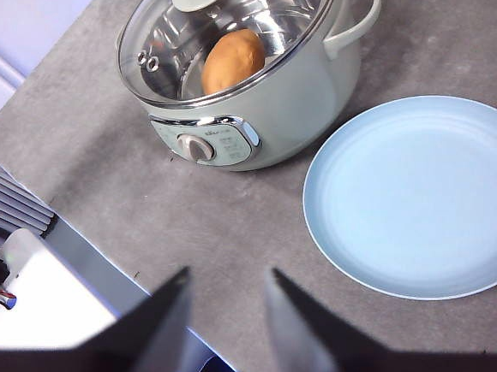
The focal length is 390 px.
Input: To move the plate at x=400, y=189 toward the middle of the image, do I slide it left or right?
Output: Left
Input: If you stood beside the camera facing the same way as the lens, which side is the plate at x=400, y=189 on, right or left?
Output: Right
